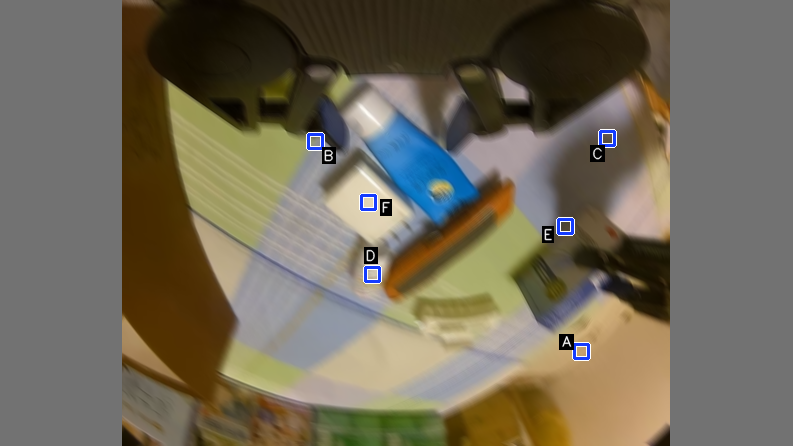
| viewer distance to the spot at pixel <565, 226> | 22 cm |
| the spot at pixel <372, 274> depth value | 19 cm |
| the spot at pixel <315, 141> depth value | 16 cm |
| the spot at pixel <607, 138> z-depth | 18 cm |
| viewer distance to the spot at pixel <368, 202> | 16 cm |
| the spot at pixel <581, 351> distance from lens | 99 cm |
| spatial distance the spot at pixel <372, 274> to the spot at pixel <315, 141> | 11 cm |
